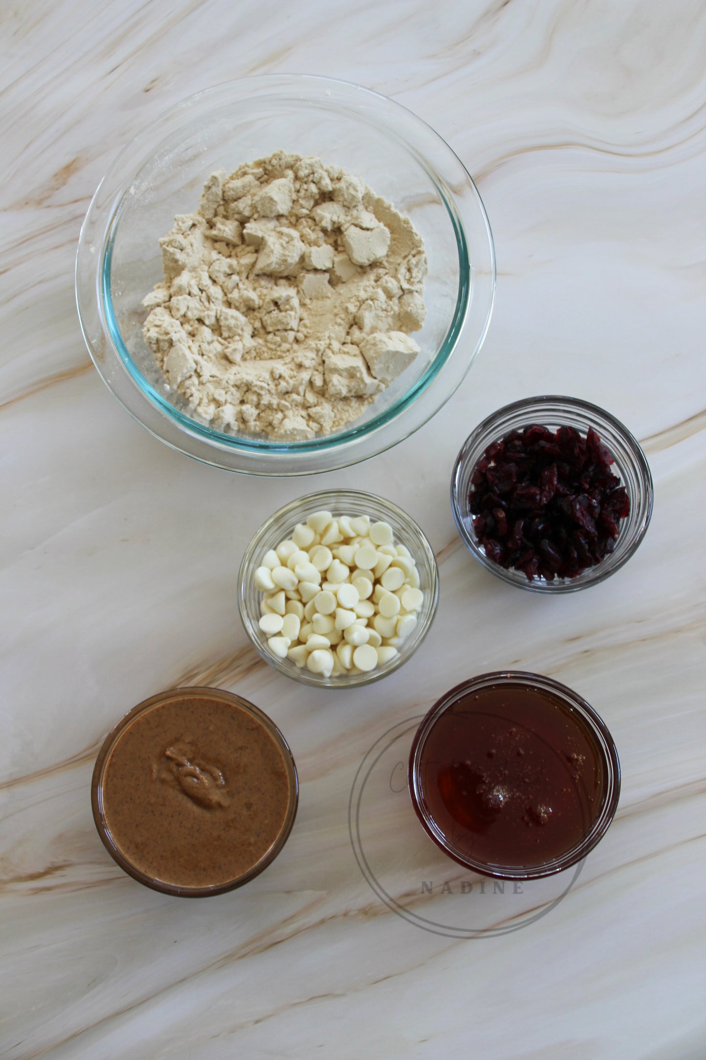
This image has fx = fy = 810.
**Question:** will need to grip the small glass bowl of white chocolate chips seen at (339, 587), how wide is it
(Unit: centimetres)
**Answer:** 9.1

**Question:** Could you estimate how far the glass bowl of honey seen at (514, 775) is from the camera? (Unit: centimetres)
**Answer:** 36.2

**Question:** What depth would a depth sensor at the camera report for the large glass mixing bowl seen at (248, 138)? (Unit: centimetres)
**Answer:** 38.7

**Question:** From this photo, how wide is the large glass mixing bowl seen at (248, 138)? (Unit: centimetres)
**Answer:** 19.8

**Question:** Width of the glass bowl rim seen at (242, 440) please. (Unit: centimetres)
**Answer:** 19.5

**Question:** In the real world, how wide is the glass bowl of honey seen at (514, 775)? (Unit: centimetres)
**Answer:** 9.7

